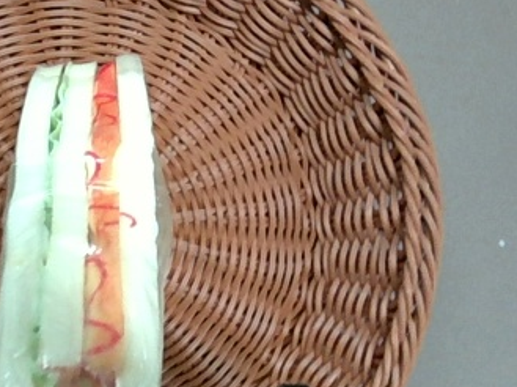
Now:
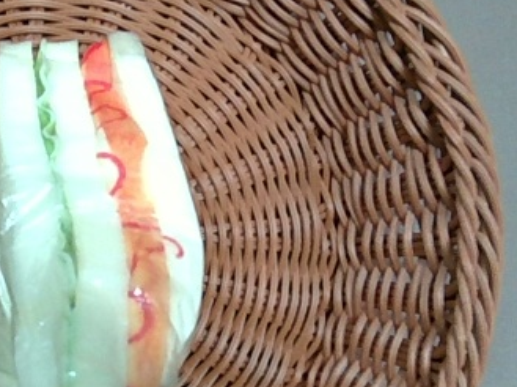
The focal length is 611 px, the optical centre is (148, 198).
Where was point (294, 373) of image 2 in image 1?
[282, 329]
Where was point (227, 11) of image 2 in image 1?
[220, 34]
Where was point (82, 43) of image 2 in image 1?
[99, 64]
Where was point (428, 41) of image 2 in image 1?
[378, 57]
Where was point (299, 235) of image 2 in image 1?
[283, 214]
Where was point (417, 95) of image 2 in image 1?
[371, 99]
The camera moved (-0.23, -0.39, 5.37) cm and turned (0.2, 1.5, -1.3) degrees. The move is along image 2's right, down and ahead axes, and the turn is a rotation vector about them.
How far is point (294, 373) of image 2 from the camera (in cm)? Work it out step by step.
Same point in image 1: (282, 329)
Lens distortion: small
Without the rotation = (282, 329) rotated by (-0.2, -1.5, 1.3) degrees = (262, 333)
Parallax in y = 333 − 373 = -40 px
Pixels from centre = 333 − 198 = 135 px
Depth = (focal length × move down − pixels from centre × move ahead) ÷ parallax = (611 × (-0.39) − 135 × 5.37) ÷ (-40) = (-238.29 − 724.95) ÷ (-40) = -963.24 ÷ (-40) = 24.1 cm
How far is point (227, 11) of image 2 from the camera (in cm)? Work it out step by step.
Same point in image 1: (220, 34)
Lens distortion: small
Without the rotation = (220, 34) rotated by (-0.2, -1.5, 1.3) degrees = (207, 38)
Parallax in y = 38 − 11 = 27 px
Pixels from centre = 38 − 198 = -160 px
Depth = (focal length × move down − pixels from centre × move ahead) ÷ parallax = (611 × (-0.39) − (-160) × 5.37) ÷ 27 = (-238.29 − (-859.2)) ÷ 27 = 620.91 ÷ 27 = 23.0 cm
